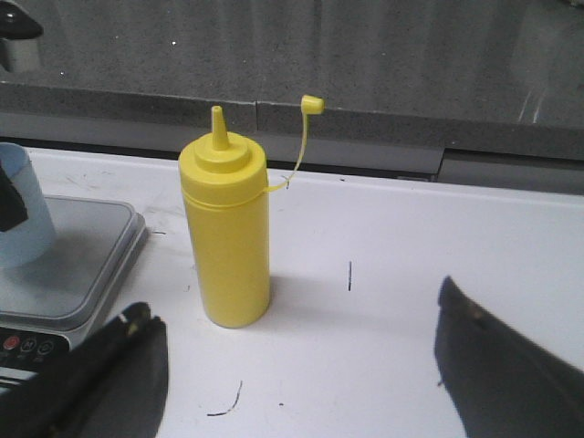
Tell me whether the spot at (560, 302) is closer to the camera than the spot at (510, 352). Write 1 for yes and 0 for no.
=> 0
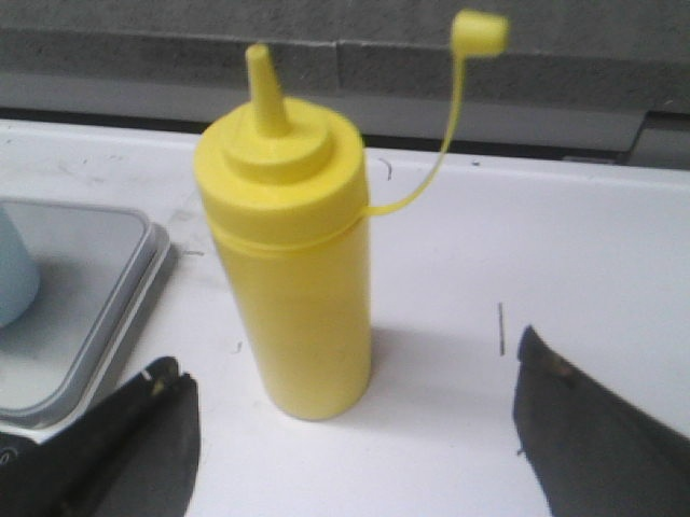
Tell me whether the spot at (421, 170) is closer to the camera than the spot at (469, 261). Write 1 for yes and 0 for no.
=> 0
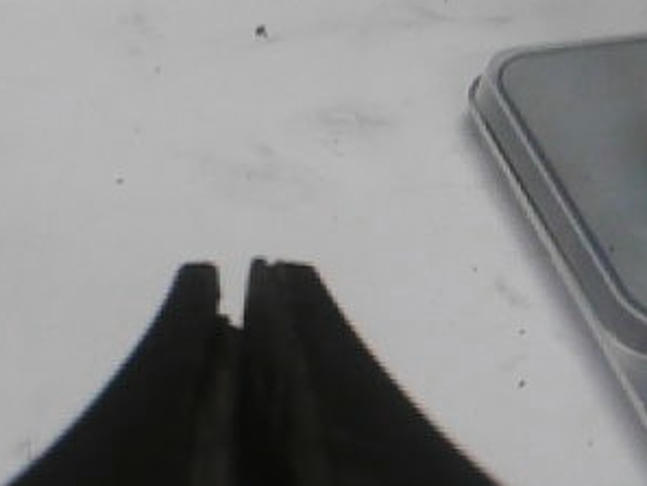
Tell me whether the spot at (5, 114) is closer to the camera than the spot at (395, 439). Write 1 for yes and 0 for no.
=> 0
